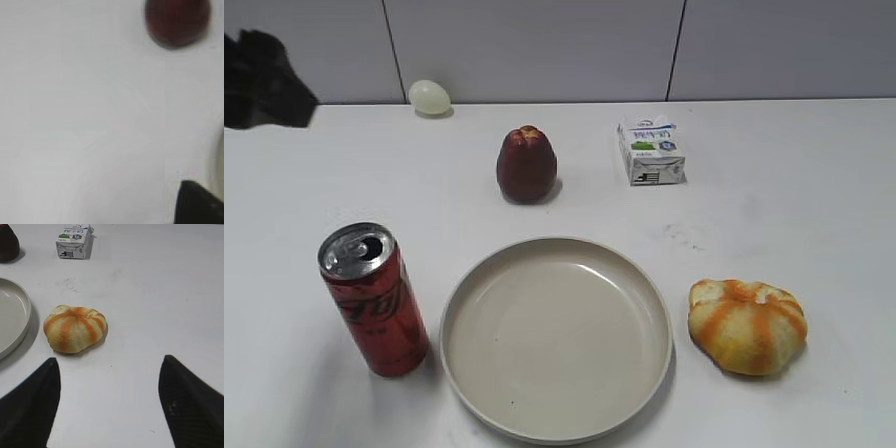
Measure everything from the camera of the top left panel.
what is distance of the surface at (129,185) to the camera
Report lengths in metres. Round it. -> 0.34
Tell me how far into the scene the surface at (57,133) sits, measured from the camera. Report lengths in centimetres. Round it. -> 36
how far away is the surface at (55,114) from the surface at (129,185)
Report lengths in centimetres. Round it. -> 10
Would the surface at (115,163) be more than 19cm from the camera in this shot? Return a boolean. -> true
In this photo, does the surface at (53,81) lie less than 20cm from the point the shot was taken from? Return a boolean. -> false
